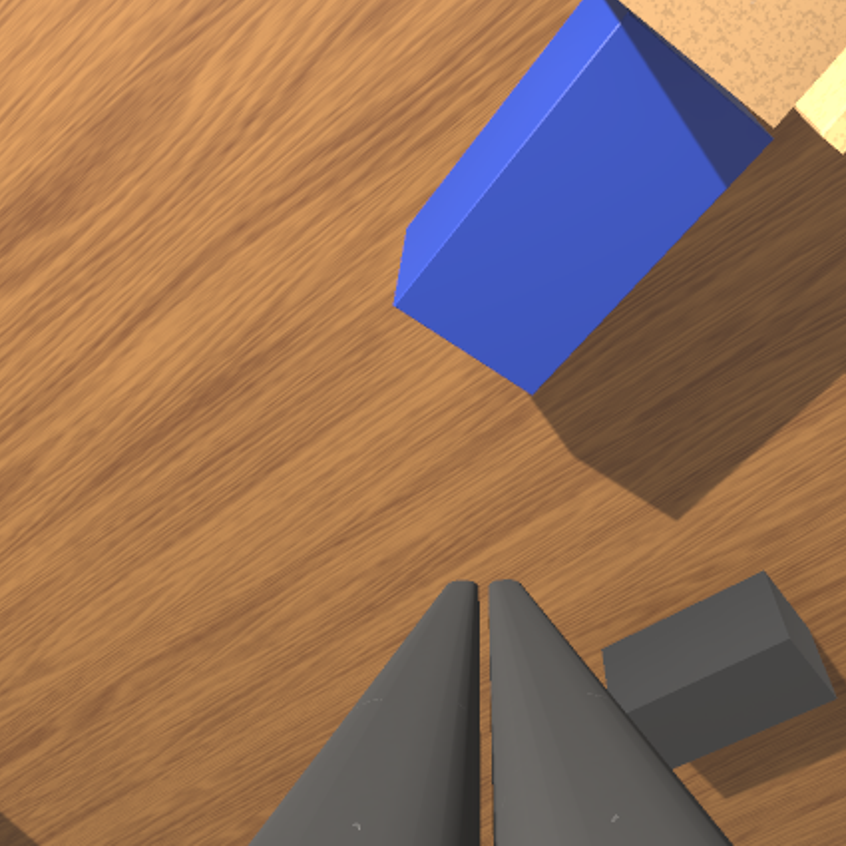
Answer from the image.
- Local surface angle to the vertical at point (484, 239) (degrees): 90 deg
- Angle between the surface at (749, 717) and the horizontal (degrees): 0 deg
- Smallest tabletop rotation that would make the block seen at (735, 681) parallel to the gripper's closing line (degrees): 35 deg
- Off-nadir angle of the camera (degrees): 35 deg
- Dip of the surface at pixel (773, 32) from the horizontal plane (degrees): 0 deg
